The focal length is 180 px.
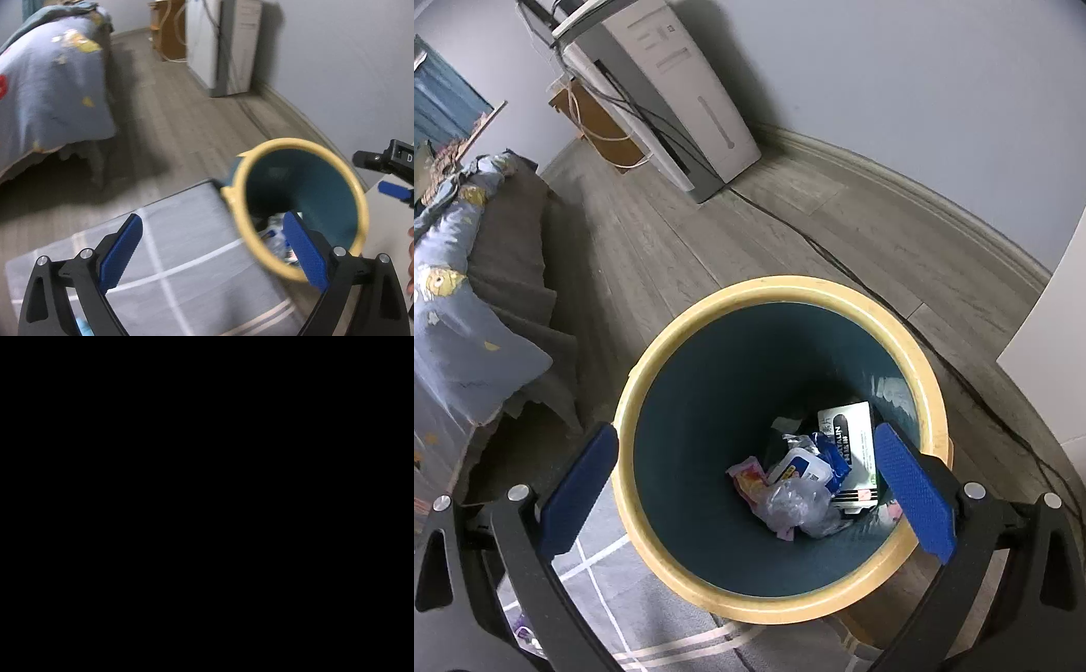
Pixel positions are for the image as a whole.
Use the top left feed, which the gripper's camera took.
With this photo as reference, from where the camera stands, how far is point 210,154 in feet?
2.15

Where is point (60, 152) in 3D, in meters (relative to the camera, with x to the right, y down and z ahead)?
(-0.453, -0.047, 0.430)

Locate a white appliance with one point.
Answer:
(225,34)

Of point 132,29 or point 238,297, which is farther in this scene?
point 132,29

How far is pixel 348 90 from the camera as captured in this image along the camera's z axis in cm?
44.8

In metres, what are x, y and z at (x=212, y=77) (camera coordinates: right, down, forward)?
(0.023, -0.432, 0.792)

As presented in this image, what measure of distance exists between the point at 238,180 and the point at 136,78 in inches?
43.65

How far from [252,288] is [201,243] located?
9.9 centimetres

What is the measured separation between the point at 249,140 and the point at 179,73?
0.71m

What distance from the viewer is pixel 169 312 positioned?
185 mm

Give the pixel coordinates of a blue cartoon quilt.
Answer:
[35, 87]

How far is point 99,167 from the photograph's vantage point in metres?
0.53

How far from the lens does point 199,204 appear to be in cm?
28.0

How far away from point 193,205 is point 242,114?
2.069 feet

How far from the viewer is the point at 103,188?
555mm

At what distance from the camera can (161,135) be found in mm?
709

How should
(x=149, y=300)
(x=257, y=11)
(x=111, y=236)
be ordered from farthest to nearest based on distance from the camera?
(x=257, y=11)
(x=149, y=300)
(x=111, y=236)

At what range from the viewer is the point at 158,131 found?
72.6 centimetres

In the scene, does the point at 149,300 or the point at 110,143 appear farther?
the point at 110,143
